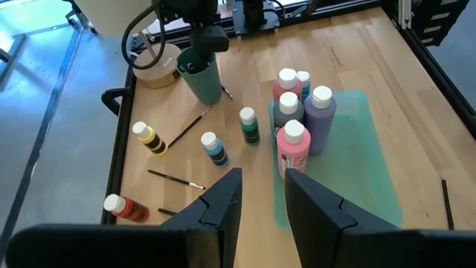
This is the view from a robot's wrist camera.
1. I'm trying to figure out which is farther from the gripper's fingertips, the green bottle located at (x=249, y=127) or the green tray located at (x=372, y=164). Which is it?
The green tray
2. Is the gripper located left or right of the yellow bottle located at (x=149, y=139) in the camera view?
Right
